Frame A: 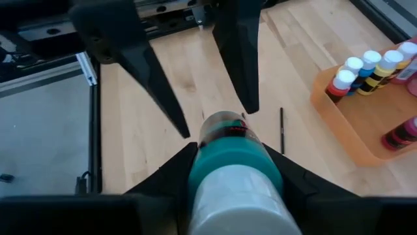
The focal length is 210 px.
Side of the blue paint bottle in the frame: right.
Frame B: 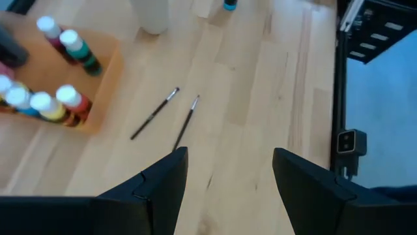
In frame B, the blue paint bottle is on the left.
